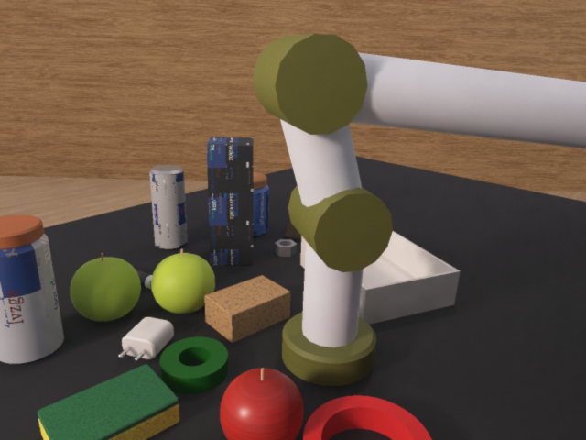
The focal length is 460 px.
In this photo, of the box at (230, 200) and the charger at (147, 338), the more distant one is the box.
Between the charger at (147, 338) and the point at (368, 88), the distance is 33.8 cm.
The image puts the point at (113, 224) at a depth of 86.7 cm.
